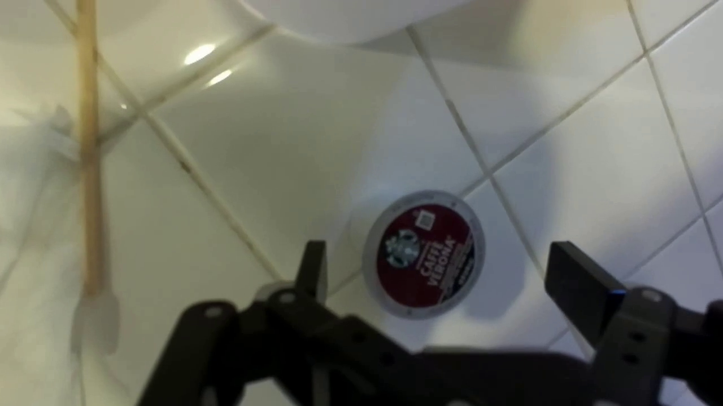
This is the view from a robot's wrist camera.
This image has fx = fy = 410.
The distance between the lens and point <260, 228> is 181 mm.
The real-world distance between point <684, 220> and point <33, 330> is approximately 338 mm.
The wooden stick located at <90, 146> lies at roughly 155 mm from the camera.
